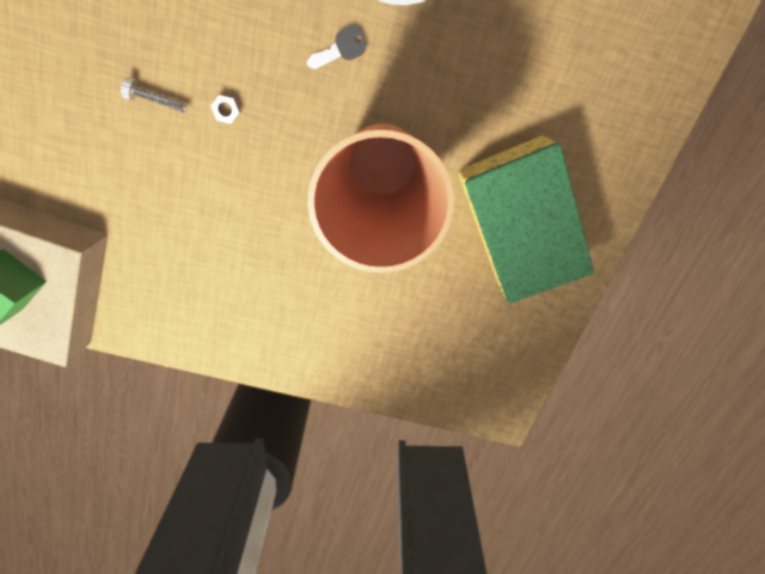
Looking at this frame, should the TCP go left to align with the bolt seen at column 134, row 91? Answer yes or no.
Yes
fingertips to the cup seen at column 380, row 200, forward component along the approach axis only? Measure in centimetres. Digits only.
25.6
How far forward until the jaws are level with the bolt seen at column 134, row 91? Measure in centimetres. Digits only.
26.3
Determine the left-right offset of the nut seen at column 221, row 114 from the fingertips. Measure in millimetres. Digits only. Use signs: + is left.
+101
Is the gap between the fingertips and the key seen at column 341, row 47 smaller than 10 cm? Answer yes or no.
No
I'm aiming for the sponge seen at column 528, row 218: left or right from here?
right
